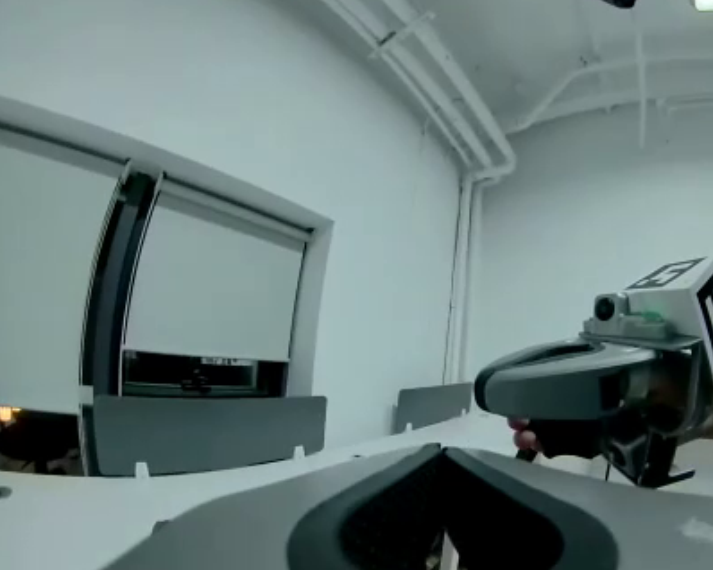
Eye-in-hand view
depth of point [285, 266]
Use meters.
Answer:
About 1.367 m.
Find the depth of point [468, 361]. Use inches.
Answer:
About 75.7 in.
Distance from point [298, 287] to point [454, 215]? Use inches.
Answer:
About 54.6 in.
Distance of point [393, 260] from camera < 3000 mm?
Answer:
Yes.
